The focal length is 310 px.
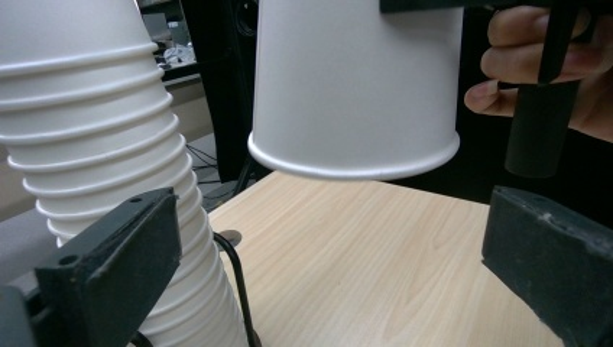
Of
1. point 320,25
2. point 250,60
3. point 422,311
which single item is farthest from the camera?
point 250,60

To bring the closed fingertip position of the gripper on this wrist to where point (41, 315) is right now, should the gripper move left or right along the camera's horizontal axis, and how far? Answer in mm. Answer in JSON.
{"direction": "left", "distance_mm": 60}

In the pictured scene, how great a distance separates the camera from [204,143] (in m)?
1.76

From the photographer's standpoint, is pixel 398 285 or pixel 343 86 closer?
pixel 343 86

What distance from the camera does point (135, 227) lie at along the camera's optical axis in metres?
0.08

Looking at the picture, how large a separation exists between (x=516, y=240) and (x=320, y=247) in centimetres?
33.7

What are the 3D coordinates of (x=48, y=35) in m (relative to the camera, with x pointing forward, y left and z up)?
(0.130, 0.108, 0.058)

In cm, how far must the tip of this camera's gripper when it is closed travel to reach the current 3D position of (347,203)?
39.7

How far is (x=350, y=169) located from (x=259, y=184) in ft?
1.70

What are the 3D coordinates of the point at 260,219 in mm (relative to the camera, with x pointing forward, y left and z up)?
(495, 72, -71)

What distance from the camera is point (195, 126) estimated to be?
174.1 centimetres

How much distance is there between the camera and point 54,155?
0.15 m

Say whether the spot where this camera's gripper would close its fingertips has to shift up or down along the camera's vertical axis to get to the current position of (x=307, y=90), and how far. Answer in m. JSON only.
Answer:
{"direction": "up", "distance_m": 0.031}

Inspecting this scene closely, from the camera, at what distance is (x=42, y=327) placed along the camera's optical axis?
0.06m

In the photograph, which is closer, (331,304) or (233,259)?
(233,259)

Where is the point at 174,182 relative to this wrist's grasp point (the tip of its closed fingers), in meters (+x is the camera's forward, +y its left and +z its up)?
(0.067, 0.086, 0.002)

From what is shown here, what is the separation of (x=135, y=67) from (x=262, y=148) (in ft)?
0.33

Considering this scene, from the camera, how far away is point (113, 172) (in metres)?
0.16

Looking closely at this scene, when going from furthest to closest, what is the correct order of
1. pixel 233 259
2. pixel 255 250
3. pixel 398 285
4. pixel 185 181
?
pixel 255 250, pixel 398 285, pixel 233 259, pixel 185 181

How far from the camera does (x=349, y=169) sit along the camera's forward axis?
0.09 meters

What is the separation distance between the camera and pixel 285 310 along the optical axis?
33.5 centimetres

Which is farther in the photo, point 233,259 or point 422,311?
point 422,311

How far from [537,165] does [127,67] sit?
0.669ft

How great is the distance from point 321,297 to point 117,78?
0.29 metres

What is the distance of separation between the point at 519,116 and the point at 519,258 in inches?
3.41

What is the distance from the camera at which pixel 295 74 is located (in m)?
0.09

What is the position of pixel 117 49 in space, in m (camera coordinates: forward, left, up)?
(0.146, 0.088, 0.058)
